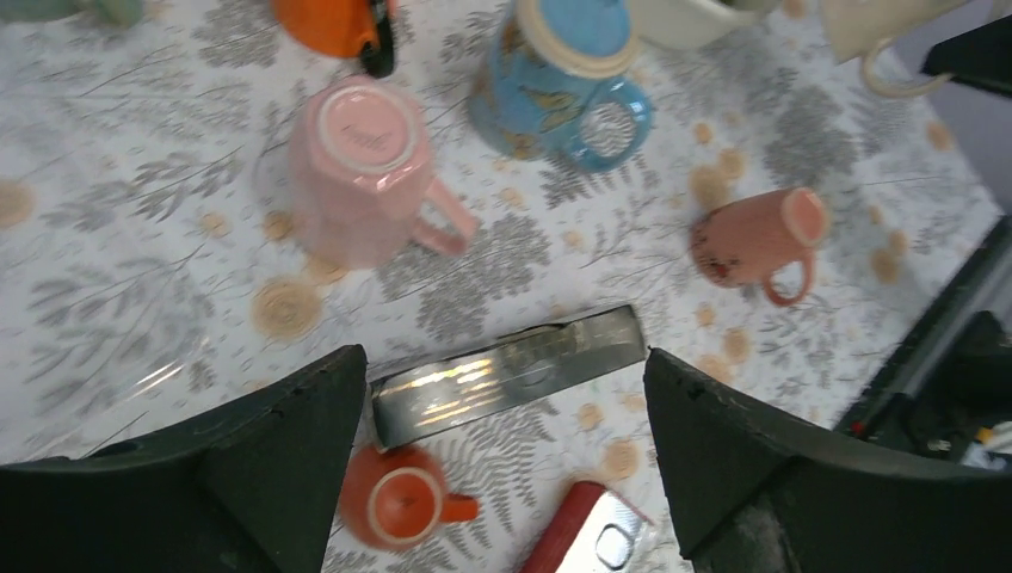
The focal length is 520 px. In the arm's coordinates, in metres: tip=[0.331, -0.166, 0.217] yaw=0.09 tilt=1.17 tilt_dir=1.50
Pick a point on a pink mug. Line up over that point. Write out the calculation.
Pink mug: pixel (760, 233)
Going straight down, the gripper lands at: (409, 394)
Error right in the picture ≈ 0.250 m
Error up in the picture ≈ 0.122 m
Picture right, in the arm's axes = (cos(yaw), sin(yaw)) = (cos(0.09), sin(0.09)) = (0.996, 0.090)
Picture up, in the arm's axes = (-sin(yaw), cos(yaw)) = (-0.090, 0.996)
Move = error right × picture right + error up × picture up = 0.250 × (0.996, 0.090) + 0.122 × (-0.090, 0.996) = (0.238, 0.144) m
Goal = tip + move = (0.331, -0.166) + (0.238, 0.144) = (0.569, -0.022) m
Distance to move = √(0.238² + 0.144²) = 0.278 m
Lined up to begin with (within 0.02 m)? 0.278 ≥ 0.02, so no
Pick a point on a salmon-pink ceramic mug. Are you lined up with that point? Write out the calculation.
Salmon-pink ceramic mug: pixel (395, 504)
Going straight down, the gripper lands at: (409, 394)
Error right in the picture ≈ -0.005 m
Error up in the picture ≈ -0.058 m
Picture right, in the arm's axes = (cos(yaw), sin(yaw)) = (cos(0.09), sin(0.09)) = (0.996, 0.090)
Picture up, in the arm's axes = (-sin(yaw), cos(yaw)) = (-0.090, 0.996)
Move = error right × picture right + error up × picture up = -0.005 × (0.996, 0.090) + (-0.058) × (-0.090, 0.996) = (0.000, -0.058) m
Goal = tip + move = (0.331, -0.166) + (0.000, -0.058) = (0.331, -0.224) m
Distance to move = √(0.000² + (-0.058)²) = 0.058 m
Lined up (within 0.02 m)? 0.058 ≥ 0.02, so no
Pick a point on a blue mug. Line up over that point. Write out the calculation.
Blue mug: pixel (560, 56)
Going straight down, the gripper lands at: (409, 394)
Error right in the picture ≈ 0.065 m
Error up in the picture ≈ 0.189 m
Picture right, in the arm's axes = (cos(yaw), sin(yaw)) = (cos(0.09), sin(0.09)) = (0.996, 0.090)
Picture up, in the arm's axes = (-sin(yaw), cos(yaw)) = (-0.090, 0.996)
Move = error right × picture right + error up × picture up = 0.065 × (0.996, 0.090) + 0.189 × (-0.090, 0.996) = (0.048, 0.194) m
Goal = tip + move = (0.331, -0.166) + (0.048, 0.194) = (0.379, 0.028) m
Distance to move = √(0.048² + 0.194²) = 0.200 m
Lined up to begin with (within 0.02 m)? 0.200 ≥ 0.02, so no
